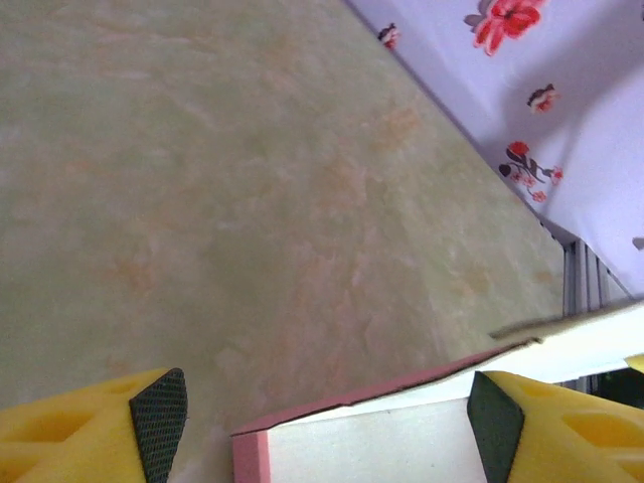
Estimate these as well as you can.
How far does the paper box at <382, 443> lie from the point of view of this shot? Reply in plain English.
Approximately 24.7 centimeters.
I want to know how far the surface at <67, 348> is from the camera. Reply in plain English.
Maybe 17.7 centimeters.
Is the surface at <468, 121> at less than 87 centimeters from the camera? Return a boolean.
True
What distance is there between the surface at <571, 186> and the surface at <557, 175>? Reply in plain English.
That's roughly 2.8 centimeters.
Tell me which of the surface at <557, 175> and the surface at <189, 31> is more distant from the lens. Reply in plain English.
I'd go with the surface at <557, 175>.
